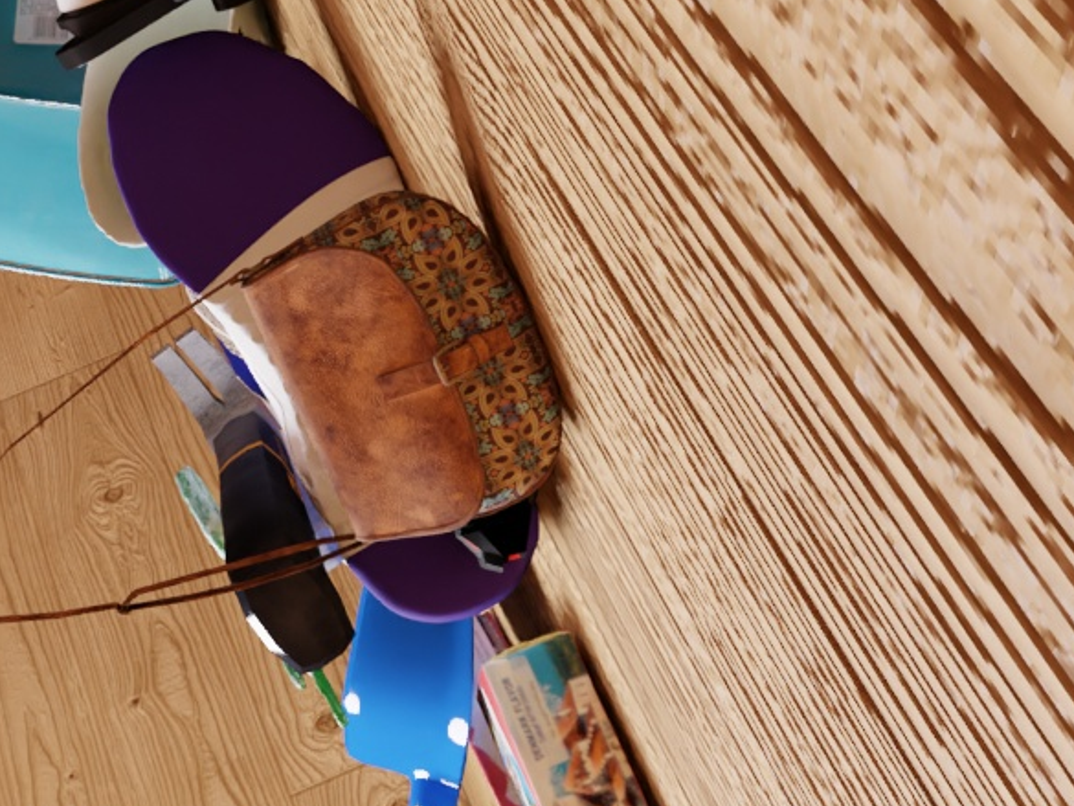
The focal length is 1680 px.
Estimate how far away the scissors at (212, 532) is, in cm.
67.4
